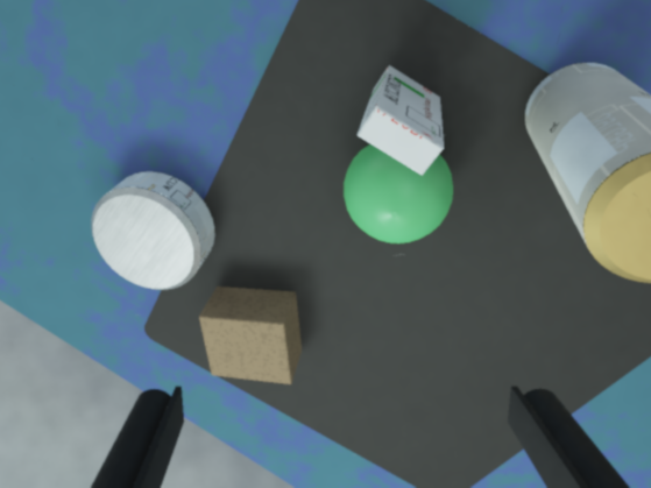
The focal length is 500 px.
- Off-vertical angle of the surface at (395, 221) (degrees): 81
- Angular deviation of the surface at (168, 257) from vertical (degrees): 90
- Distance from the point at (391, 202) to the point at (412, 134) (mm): 52
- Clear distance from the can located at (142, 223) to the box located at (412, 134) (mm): 145
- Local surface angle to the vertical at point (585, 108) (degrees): 0
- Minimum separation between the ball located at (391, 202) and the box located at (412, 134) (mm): 4
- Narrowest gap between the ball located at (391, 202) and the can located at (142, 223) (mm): 108
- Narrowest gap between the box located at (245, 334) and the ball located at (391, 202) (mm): 98
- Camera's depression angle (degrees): 57
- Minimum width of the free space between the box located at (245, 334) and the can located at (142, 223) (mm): 25
